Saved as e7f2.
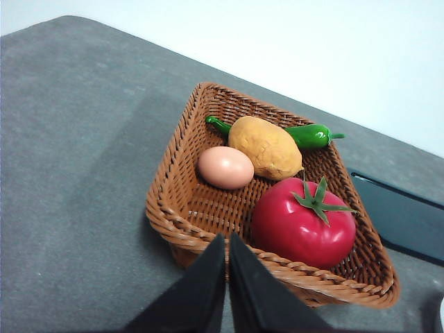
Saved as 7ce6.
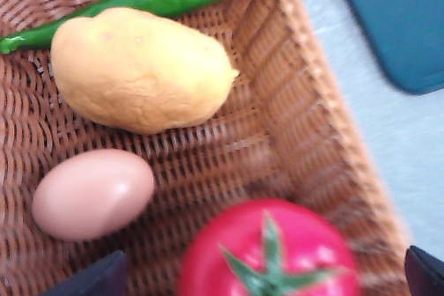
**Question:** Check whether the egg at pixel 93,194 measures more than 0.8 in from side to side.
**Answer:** Yes.

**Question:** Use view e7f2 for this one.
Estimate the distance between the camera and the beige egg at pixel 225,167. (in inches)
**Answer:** About 12.2 in.

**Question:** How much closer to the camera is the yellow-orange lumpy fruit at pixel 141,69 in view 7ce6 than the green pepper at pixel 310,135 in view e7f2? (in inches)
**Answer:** 7.9 in.

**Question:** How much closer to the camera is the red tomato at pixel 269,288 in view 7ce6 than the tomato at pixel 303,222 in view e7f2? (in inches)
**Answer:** 2.8 in.

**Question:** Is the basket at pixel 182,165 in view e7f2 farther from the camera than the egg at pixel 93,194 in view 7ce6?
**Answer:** Yes.

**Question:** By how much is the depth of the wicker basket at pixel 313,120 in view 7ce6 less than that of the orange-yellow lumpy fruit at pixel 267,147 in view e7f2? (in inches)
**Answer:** 4.8 in.

